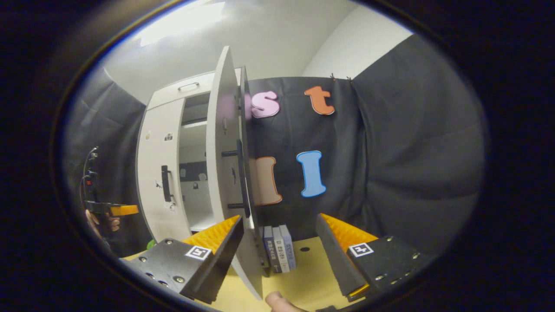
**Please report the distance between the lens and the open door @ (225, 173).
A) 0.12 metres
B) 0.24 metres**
B)

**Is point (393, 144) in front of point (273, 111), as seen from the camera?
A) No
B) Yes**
B)

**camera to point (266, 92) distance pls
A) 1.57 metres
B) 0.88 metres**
B)

